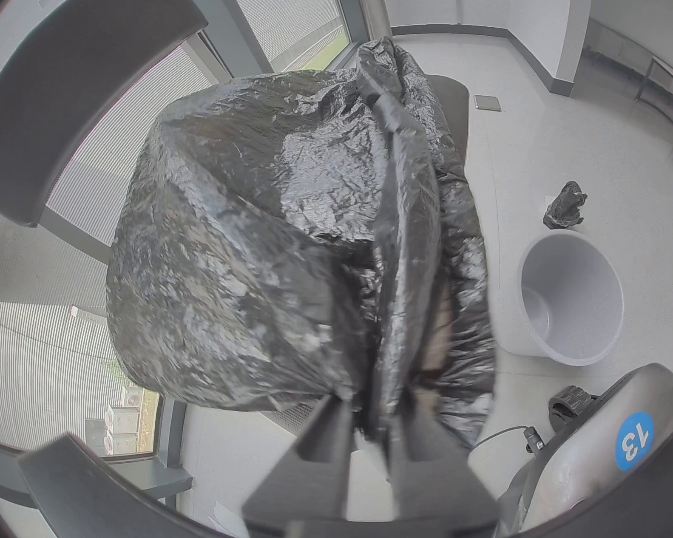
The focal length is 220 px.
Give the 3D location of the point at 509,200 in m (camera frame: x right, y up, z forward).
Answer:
(0.533, 0.212, 0.540)

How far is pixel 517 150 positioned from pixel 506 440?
3.062 feet

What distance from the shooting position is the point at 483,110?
710 mm

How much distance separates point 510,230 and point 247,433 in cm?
96.9

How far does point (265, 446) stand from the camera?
51.2cm

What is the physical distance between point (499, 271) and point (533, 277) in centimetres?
10.4

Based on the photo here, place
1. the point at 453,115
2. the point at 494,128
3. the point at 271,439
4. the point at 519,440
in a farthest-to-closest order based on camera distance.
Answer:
the point at 494,128 → the point at 271,439 → the point at 519,440 → the point at 453,115

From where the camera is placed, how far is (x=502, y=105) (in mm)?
689

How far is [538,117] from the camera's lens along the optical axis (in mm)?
605

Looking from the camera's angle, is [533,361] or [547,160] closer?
[533,361]

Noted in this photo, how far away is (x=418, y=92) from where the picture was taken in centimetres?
14.8

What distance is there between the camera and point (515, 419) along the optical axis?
1.140ft

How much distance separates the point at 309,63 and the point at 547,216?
1524mm

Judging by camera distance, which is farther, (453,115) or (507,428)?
(507,428)

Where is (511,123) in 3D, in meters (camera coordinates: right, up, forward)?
(0.725, 0.621, 0.639)

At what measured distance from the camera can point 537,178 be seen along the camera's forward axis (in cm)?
52.6

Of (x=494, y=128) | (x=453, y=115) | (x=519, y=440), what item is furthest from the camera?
(x=494, y=128)

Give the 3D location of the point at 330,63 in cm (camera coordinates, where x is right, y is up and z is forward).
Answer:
(-9.2, 149.1, 123.1)

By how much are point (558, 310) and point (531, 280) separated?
10.7 centimetres

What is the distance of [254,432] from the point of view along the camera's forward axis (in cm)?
53.6

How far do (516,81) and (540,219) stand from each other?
1.010 m

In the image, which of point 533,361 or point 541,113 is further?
point 541,113

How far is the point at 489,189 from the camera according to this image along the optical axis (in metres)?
0.577
